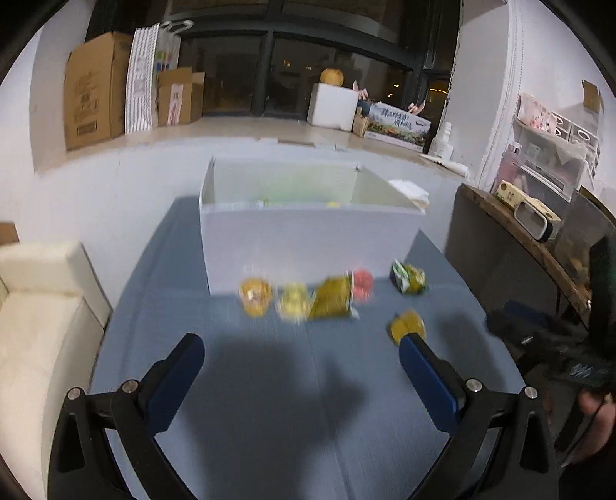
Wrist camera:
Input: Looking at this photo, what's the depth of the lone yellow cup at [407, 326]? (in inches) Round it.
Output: I'd say 10 in.
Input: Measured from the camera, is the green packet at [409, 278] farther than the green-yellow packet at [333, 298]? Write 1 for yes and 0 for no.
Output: 1
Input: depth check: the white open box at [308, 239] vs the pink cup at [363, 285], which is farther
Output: The pink cup, I'd say.
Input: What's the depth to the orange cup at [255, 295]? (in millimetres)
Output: 254 mm.
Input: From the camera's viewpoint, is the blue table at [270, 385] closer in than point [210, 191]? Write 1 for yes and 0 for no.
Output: 1
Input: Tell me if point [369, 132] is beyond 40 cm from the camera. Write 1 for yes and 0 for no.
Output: 1
